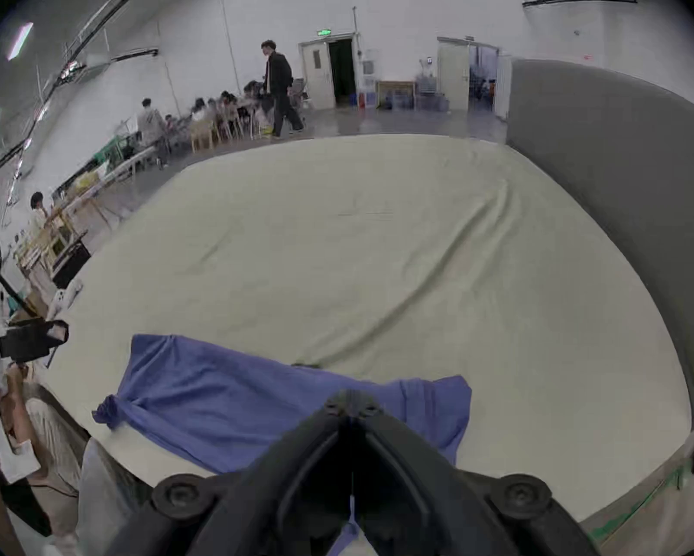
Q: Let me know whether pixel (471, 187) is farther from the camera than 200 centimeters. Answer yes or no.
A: no
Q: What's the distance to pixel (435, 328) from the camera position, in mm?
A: 337
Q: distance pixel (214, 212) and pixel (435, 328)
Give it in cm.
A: 71.9
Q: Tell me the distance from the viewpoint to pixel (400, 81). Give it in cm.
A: 486.2
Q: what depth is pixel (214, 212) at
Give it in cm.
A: 70.0
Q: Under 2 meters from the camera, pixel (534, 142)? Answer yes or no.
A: yes
